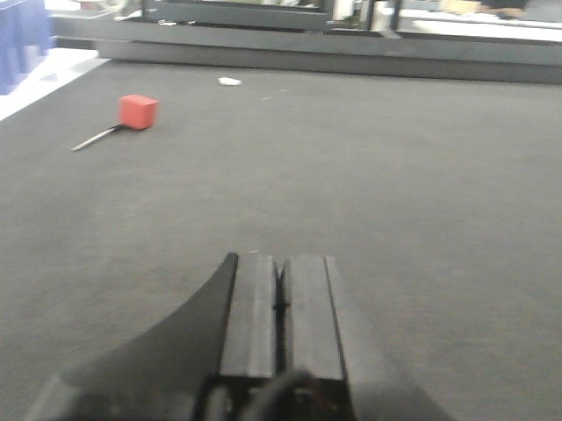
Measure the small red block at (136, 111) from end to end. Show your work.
True size ≈ 4.7 cm
Endpoints: (119, 108), (154, 115)
Size in the image = √((154 - 119)² + (115 - 108)²) = 36 px
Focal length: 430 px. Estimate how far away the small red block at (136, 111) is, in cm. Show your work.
Depth = focal length · true size / size in the image = 430 · 4.7 / 36 = 56.1 cm
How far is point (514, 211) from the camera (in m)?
0.449
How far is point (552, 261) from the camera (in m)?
0.366
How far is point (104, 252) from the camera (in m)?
0.352
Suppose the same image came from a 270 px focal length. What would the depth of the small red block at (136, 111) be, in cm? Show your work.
Depth = focal length · true size / size in the image = 270 · 4.7 / 36 = 35.2 cm
